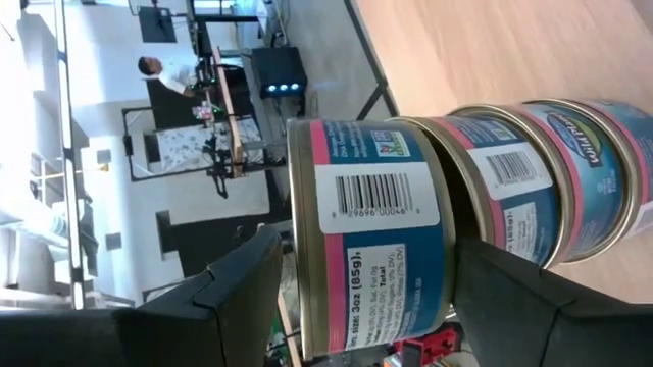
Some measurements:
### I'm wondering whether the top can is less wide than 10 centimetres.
Yes

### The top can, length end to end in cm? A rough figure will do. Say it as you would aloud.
Seven centimetres

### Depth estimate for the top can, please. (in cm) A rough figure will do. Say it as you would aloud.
Nine centimetres

